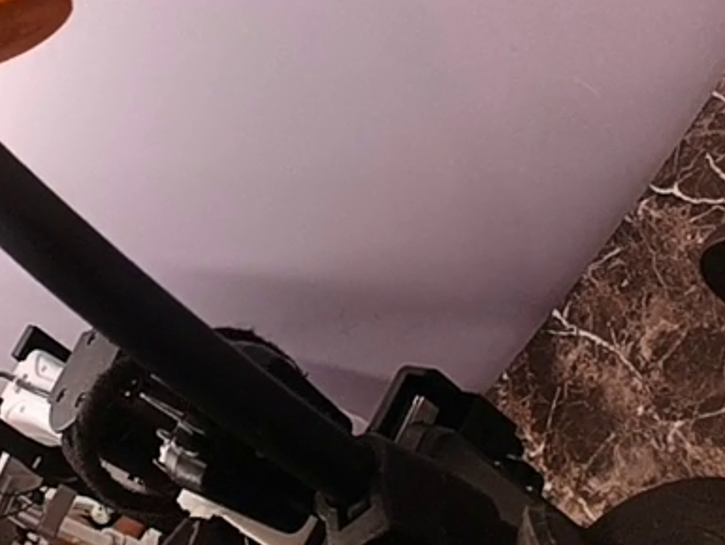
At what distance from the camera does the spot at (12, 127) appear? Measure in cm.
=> about 55.2 cm
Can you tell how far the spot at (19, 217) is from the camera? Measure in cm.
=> about 8.4 cm
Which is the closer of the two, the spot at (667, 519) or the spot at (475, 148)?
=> the spot at (667, 519)
